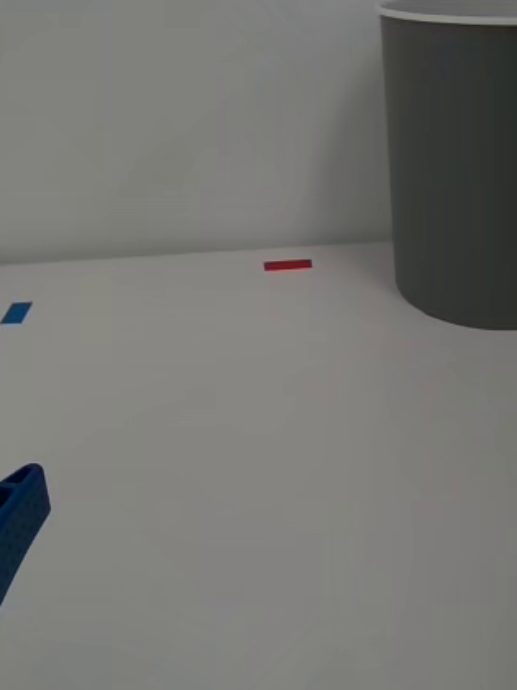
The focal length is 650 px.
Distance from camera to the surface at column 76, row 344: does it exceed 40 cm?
yep

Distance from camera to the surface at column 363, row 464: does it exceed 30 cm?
yep

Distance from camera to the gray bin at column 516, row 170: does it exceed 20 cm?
yep

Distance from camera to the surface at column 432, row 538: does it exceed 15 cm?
yep

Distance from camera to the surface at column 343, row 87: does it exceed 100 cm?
nope

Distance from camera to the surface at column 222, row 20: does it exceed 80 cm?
nope

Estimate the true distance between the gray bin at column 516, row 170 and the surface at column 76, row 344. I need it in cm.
35.5

